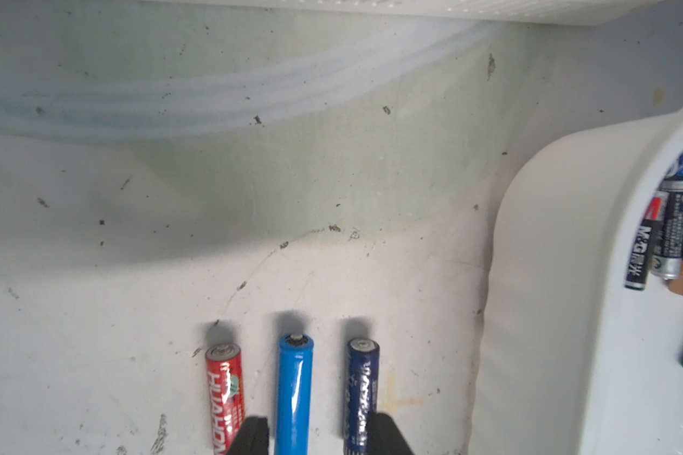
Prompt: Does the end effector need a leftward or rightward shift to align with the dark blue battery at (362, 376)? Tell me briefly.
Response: For the dark blue battery at (362, 376), it's right.

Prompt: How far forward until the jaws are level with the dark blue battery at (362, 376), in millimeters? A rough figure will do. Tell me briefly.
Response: About 40 millimetres, forward only.

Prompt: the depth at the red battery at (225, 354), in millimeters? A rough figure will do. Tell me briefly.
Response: About 138 millimetres.

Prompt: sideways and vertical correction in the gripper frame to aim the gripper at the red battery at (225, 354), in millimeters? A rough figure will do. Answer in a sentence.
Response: The gripper should go 35 millimetres to the left and 20 millimetres down.

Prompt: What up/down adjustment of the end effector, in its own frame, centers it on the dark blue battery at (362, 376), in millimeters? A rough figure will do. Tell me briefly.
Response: Move the gripper 34 millimetres down.

